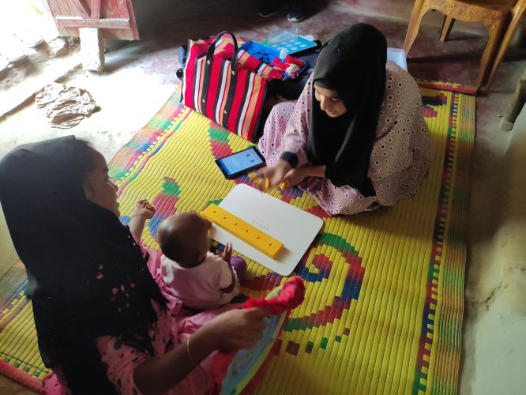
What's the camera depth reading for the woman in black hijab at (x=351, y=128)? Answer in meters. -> 1.70
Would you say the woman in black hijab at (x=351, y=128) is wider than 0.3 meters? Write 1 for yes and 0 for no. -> 1
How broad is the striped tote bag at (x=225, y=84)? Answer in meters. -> 0.37
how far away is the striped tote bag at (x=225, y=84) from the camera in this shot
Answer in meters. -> 2.18
